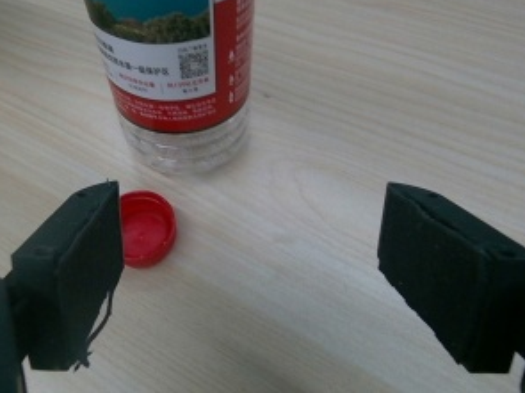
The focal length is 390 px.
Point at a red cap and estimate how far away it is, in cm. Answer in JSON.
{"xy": [146, 226], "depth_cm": 17.2}
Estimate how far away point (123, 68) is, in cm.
13.8
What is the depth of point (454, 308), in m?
0.072
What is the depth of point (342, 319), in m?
0.149
